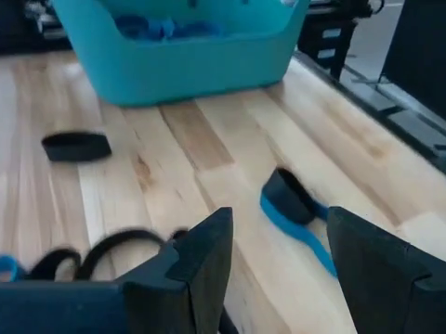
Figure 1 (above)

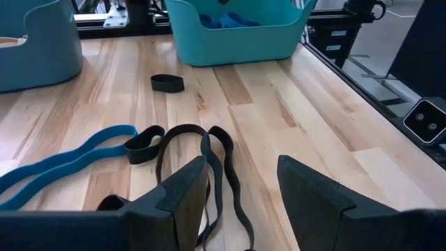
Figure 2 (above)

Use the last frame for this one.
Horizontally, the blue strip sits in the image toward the left.
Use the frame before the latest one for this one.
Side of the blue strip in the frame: right.
